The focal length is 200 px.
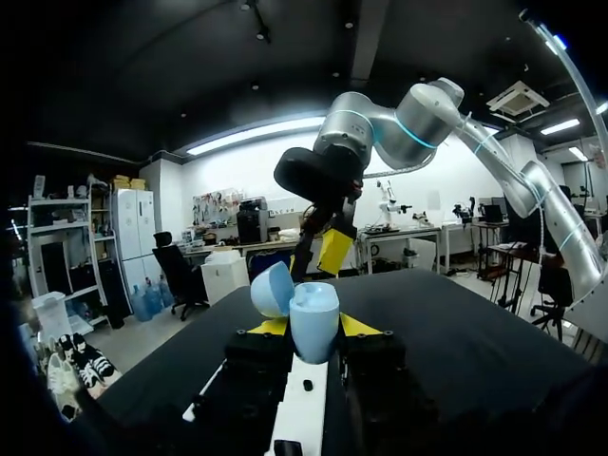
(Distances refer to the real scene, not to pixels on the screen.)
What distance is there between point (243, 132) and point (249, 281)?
221.6 cm

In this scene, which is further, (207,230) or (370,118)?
(207,230)

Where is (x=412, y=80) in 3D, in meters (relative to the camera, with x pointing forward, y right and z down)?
(2.143, 1.493, -2.506)

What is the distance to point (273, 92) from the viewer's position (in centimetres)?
246.4

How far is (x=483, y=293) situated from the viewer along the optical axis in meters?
1.67

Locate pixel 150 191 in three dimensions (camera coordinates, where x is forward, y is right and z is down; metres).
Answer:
(2.522, -2.924, -0.837)

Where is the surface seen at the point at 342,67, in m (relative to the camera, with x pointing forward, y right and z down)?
(2.119, 0.359, -2.508)

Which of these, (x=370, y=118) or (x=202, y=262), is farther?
(x=202, y=262)

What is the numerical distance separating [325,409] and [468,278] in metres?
2.92

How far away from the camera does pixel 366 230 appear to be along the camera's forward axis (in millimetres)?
2426

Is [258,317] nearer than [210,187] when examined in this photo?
Yes

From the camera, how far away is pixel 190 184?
3.24m

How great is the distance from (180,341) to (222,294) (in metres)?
1.99

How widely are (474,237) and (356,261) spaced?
2241mm

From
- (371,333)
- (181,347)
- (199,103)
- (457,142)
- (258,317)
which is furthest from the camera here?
(457,142)

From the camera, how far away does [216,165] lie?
3172 millimetres

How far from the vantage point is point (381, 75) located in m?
2.17

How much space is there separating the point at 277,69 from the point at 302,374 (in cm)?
333.4

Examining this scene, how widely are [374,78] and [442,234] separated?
261.6 cm

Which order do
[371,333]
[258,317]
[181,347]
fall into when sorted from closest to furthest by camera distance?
[371,333], [181,347], [258,317]

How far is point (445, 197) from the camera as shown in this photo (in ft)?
9.44

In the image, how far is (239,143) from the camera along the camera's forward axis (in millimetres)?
3077

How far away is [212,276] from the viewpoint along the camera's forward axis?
2035mm
